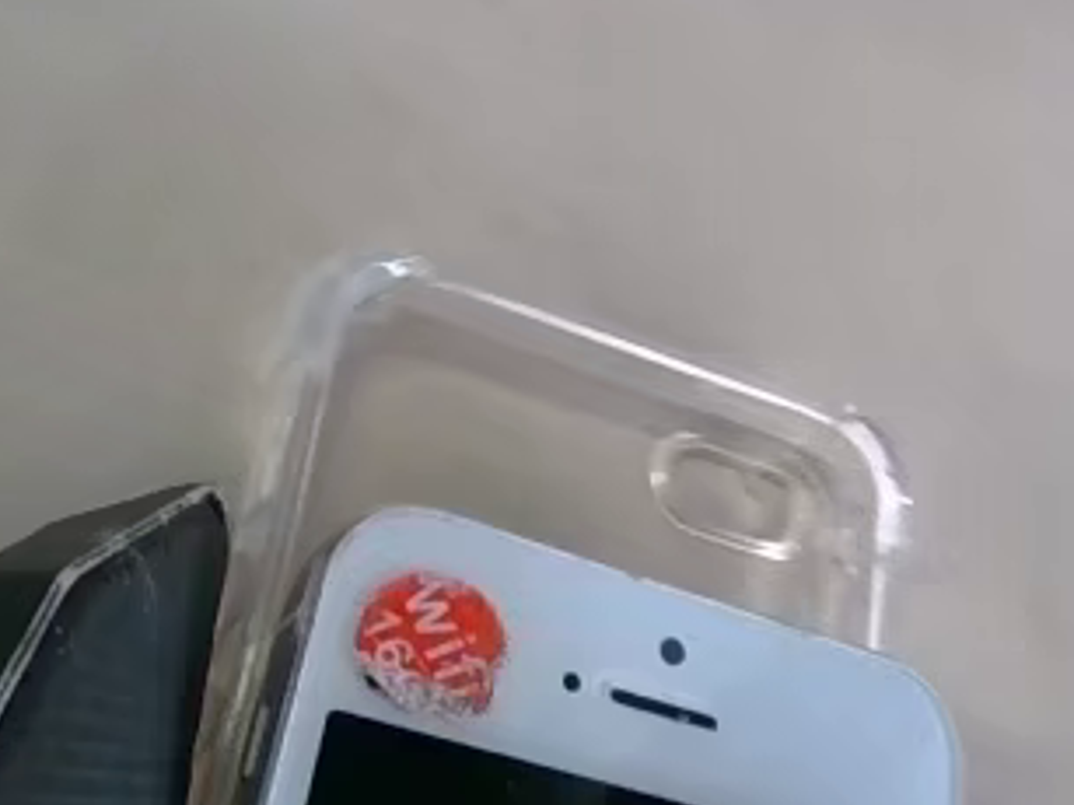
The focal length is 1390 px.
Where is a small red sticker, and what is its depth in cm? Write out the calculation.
Location: (432, 642)
Edge pixels: (358, 627), (497, 662)
Size in pixels = √((497 - 358)² + (662 - 627)²) = 143 px
Real size ≈ 1.1 cm
Distance from the camera = focal length × real size / size in pixels = 1390 × 1.1 / 143 = 10.7 cm
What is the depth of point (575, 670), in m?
0.10
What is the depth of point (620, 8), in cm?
14.5
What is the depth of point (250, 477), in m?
0.11
